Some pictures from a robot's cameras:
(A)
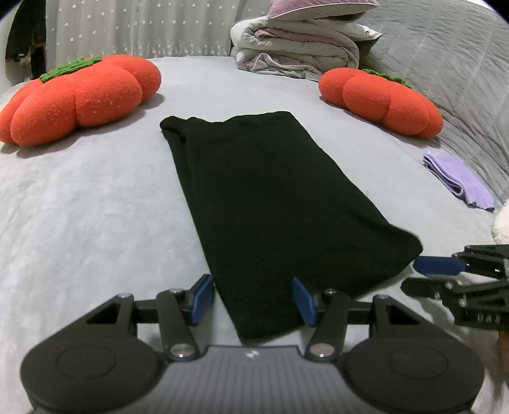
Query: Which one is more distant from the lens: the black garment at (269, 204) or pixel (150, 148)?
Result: pixel (150, 148)
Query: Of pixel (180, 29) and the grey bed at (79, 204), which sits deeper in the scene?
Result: pixel (180, 29)
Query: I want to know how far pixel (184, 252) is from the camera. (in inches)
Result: 7.0
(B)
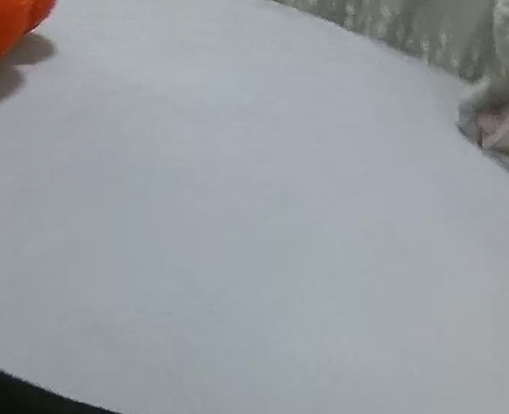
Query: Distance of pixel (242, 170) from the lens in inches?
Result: 13.1
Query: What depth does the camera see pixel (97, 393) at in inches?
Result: 6.3
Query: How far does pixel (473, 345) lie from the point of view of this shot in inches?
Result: 9.7
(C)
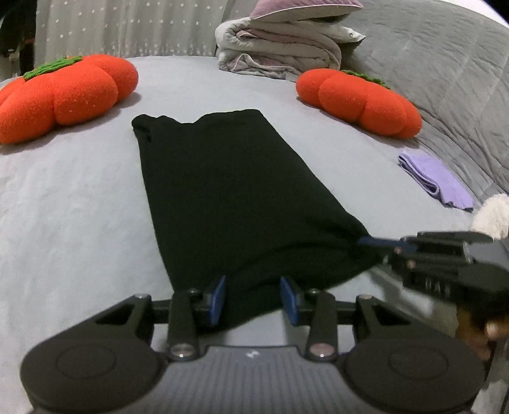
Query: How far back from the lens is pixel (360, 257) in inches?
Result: 8.0
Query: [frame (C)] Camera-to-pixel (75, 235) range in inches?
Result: 6.5
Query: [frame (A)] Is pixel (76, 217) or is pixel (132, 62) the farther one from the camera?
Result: pixel (132, 62)
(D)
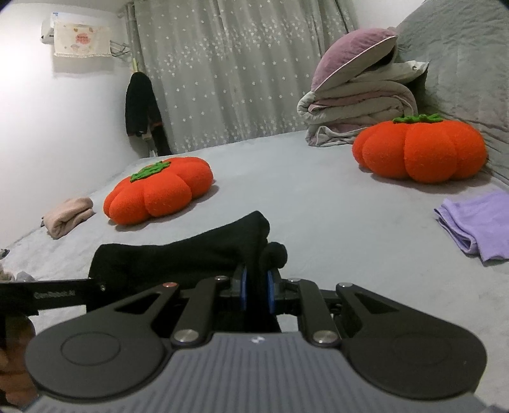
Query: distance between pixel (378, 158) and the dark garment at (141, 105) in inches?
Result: 101.1
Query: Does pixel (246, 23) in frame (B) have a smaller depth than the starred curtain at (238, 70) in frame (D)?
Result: Yes.
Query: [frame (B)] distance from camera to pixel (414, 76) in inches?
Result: 34.3
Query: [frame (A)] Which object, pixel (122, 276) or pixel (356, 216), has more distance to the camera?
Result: pixel (356, 216)
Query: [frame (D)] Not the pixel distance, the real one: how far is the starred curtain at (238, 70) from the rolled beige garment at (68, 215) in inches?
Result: 81.9
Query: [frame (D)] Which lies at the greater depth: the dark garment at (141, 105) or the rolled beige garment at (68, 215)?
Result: dark garment
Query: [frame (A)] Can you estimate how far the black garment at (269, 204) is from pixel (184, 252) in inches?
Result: 3.4
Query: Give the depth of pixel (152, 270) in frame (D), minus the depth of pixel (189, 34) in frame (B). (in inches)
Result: -18.0
